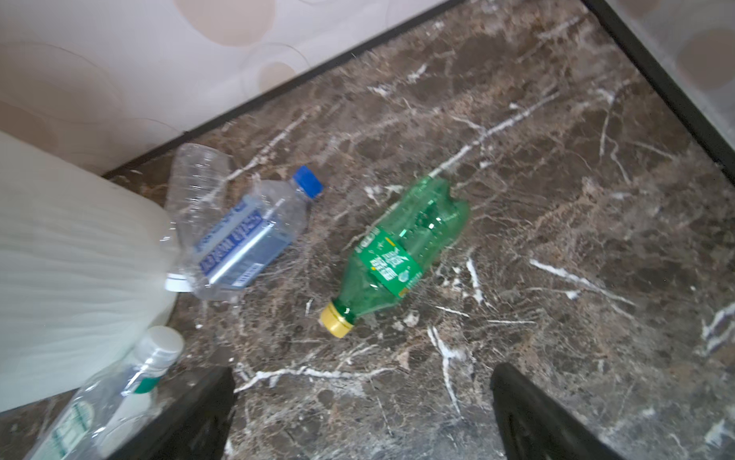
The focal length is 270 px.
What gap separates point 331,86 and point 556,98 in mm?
260

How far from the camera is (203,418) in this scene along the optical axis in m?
0.078

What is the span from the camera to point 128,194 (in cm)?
30.7

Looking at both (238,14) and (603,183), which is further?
(238,14)

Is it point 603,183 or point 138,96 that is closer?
point 603,183

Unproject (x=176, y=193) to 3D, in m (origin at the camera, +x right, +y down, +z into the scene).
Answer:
(-0.215, -0.038, 0.295)

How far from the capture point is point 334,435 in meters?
0.255

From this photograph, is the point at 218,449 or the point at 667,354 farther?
the point at 667,354

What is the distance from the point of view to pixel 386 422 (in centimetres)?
24.9

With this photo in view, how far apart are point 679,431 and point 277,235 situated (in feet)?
1.190

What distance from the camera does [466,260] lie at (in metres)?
0.267

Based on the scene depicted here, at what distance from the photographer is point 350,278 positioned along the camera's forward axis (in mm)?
236

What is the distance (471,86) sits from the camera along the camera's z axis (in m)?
0.309

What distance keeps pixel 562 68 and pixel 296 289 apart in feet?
1.211

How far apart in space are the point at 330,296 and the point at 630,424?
0.882 feet

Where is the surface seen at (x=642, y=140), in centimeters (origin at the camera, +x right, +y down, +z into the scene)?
(26.5, -8.1, 26.1)

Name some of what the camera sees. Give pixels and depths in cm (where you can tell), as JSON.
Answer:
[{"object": "green bottle", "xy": [398, 255], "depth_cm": 22.1}, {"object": "green-labelled clear bottle", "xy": [118, 387]}, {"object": "marble worktop", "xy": [560, 198], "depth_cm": 26.3}, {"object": "blue-capped clear bottle", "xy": [246, 238]}, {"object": "crushed clear bottle", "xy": [197, 173]}]

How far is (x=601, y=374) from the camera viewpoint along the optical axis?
226mm
